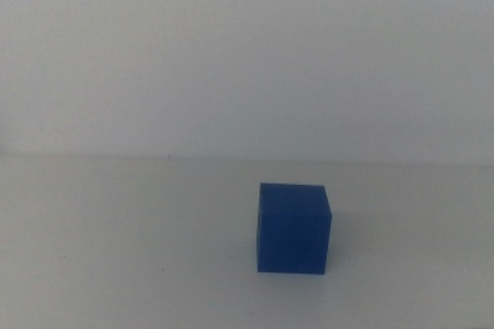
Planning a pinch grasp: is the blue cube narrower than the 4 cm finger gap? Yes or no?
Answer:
no
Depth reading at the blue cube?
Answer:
approx. 43.8 cm
